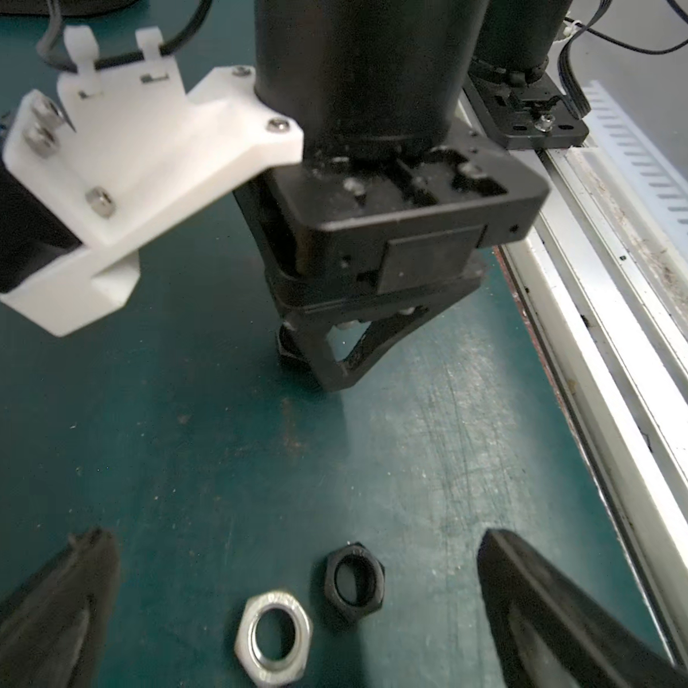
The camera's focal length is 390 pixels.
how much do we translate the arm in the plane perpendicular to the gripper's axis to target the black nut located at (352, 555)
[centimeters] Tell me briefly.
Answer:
Just 1.9 cm right and 4.2 cm down.
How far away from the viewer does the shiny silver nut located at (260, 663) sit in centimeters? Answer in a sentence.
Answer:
The camera is 12.7 cm from the shiny silver nut located at (260, 663).
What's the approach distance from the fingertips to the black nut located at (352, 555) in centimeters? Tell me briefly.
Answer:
The black nut located at (352, 555): 2.8 cm.
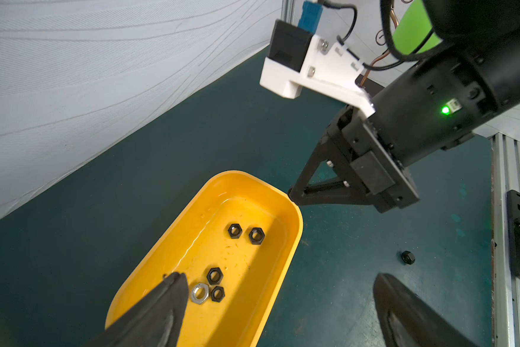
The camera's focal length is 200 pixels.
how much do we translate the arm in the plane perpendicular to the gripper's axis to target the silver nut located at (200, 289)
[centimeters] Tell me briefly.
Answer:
Just 11.7 cm left and 18.4 cm down.
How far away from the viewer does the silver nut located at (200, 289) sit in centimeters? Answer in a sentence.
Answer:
The camera is 28.8 cm from the silver nut located at (200, 289).
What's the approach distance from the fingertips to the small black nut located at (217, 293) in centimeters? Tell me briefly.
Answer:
The small black nut located at (217, 293): 12.1 cm.
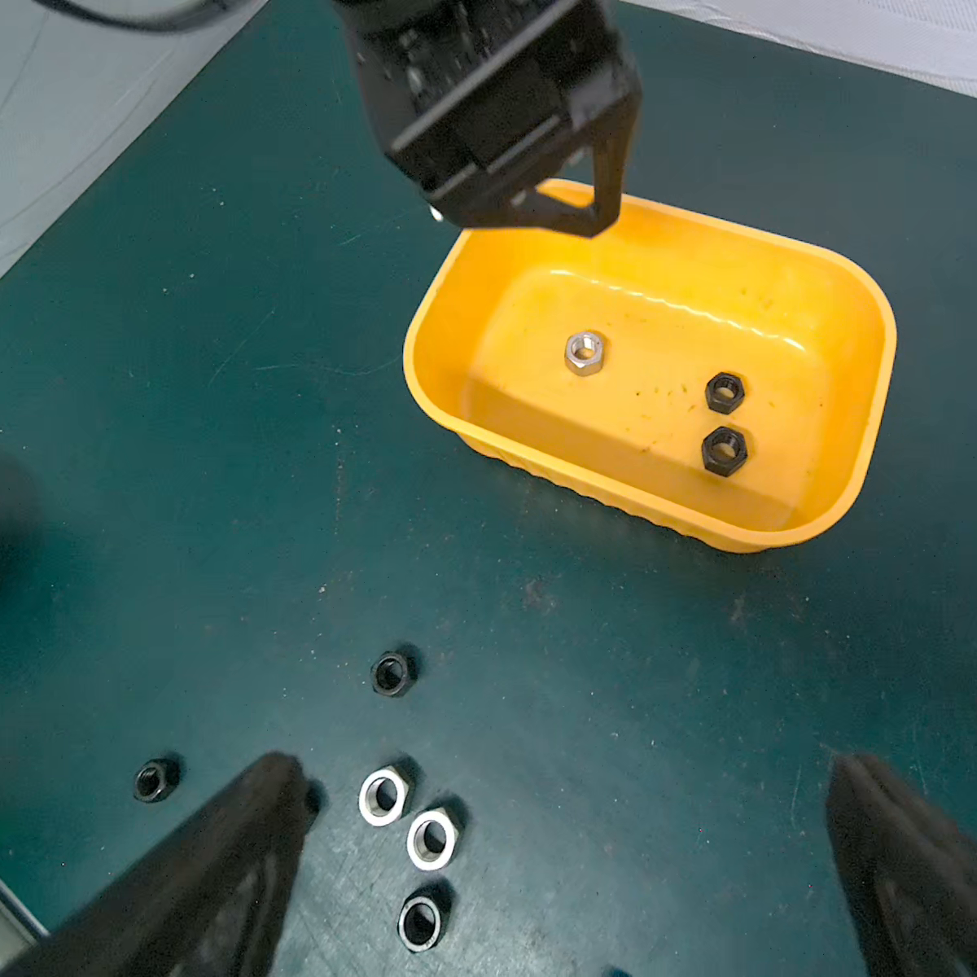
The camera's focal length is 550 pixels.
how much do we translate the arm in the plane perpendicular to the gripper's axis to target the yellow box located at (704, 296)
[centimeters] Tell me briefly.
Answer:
Just 9.7 cm right and 2.6 cm up.
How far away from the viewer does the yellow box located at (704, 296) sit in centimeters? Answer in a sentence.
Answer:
The camera is 36.3 cm from the yellow box located at (704, 296).
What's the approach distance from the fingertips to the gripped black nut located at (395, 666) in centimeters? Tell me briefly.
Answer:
The gripped black nut located at (395, 666): 16.7 cm.
